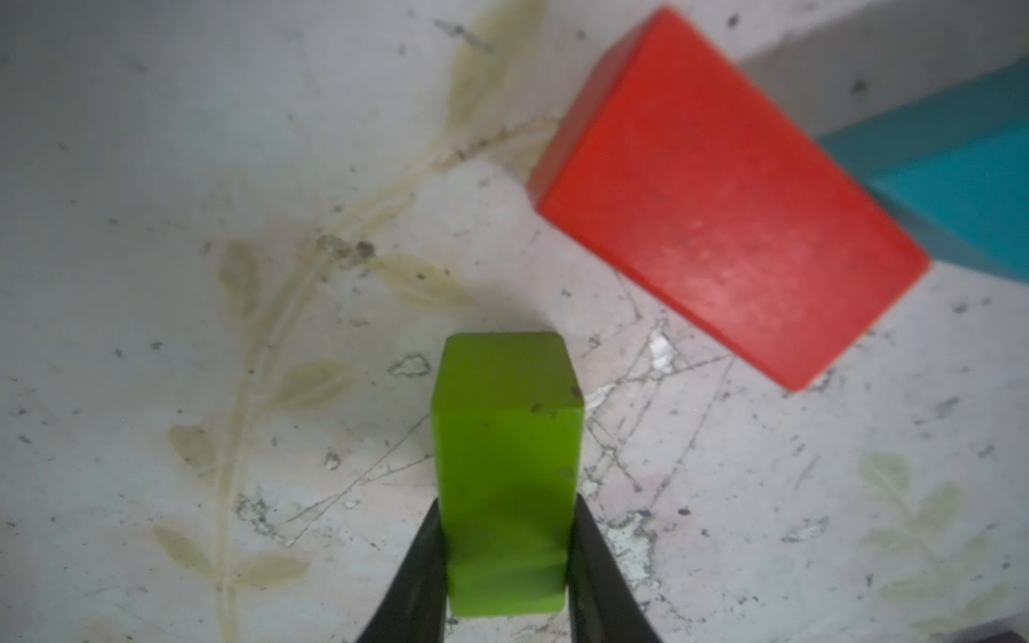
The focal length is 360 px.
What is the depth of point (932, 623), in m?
0.149
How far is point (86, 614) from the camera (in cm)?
13.5
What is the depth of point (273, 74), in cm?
7.2
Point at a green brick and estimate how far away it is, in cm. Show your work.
Location: (509, 396)
Opposite edges: (437, 476), (576, 473)
Span in pixels = √((576 - 437)² + (476 - 473)²) = 139 px
Real span ≈ 2.8 cm
Depth = focal length × real span / span in pixels = 360 × 2.8 / 139 = 7.3 cm
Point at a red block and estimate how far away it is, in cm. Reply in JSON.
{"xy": [680, 177], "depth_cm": 5.2}
